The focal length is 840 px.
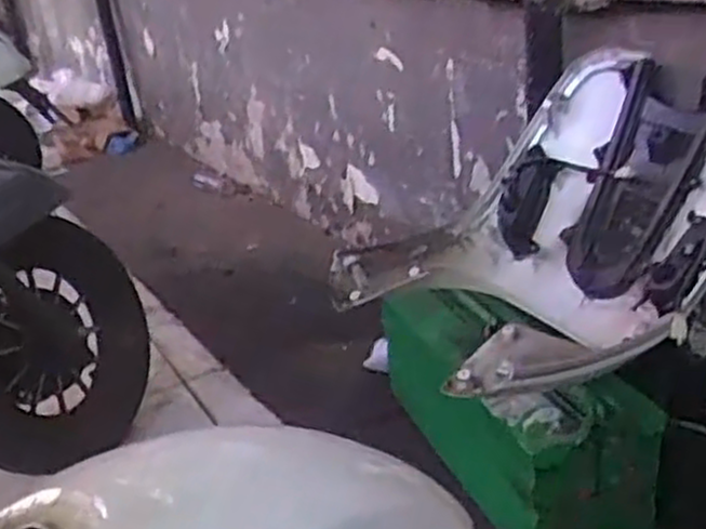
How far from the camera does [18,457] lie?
4.771 ft

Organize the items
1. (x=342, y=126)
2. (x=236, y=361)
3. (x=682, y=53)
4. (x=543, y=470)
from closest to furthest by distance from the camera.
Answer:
(x=543, y=470)
(x=682, y=53)
(x=236, y=361)
(x=342, y=126)

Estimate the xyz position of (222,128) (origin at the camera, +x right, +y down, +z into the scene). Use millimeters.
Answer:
(-444, -463, 2862)

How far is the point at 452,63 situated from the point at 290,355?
695 mm

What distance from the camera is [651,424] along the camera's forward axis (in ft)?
3.734

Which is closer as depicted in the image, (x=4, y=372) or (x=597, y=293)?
(x=597, y=293)

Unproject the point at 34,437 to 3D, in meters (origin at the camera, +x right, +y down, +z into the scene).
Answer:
(-0.561, 0.304, 1.471)

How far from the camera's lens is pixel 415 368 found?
1.477 m

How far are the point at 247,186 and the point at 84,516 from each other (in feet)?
8.123

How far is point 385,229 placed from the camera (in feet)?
6.898

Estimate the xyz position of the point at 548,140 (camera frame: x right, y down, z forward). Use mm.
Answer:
(318, -202, 1375)

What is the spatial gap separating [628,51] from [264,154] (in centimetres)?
137.3

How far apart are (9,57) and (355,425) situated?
1692mm

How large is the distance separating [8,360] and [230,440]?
97.2 centimetres

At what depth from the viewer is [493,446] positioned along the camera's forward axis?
128.2 centimetres

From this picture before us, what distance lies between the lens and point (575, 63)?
1.341 metres

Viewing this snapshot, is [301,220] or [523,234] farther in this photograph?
[301,220]

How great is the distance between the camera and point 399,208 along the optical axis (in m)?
2.048

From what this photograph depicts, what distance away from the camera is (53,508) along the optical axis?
0.499 metres

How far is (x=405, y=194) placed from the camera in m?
2.009

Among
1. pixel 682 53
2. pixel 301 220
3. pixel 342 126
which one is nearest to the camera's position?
pixel 682 53

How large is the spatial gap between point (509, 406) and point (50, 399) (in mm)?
833

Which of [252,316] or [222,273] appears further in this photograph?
[222,273]
